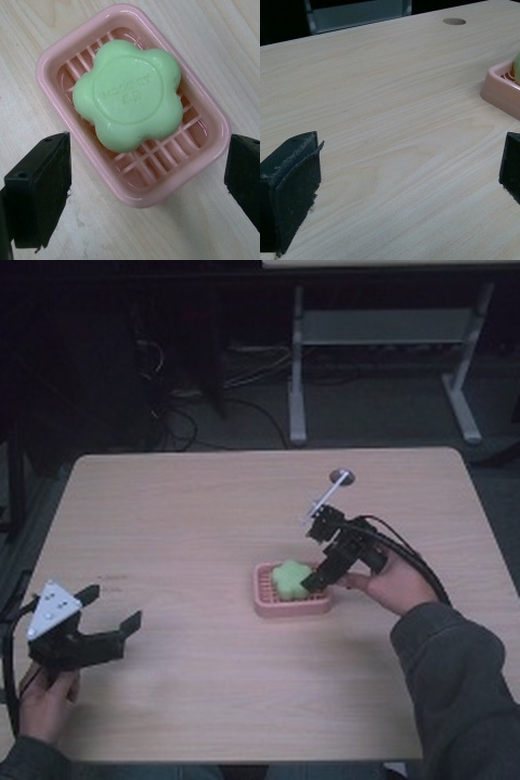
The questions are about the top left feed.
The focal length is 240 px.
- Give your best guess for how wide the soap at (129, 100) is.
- A gripper closing on the soap at (129, 100) needs an opening of about 58 mm.
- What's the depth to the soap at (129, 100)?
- The soap at (129, 100) lies at roughly 127 mm from the camera.
